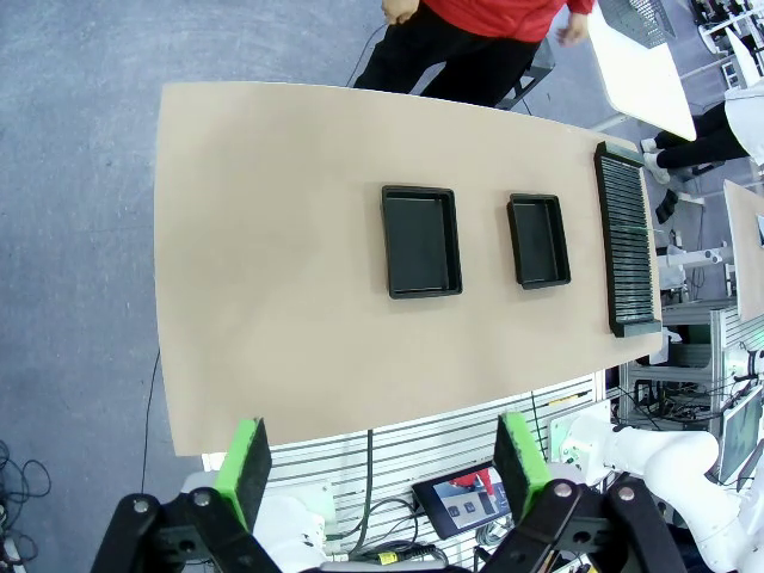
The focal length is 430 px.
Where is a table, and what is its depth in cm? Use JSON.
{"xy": [262, 238], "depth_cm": 64.4}
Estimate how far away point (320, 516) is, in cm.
76.7
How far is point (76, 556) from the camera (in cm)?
113.3
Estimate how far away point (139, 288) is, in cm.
132.4
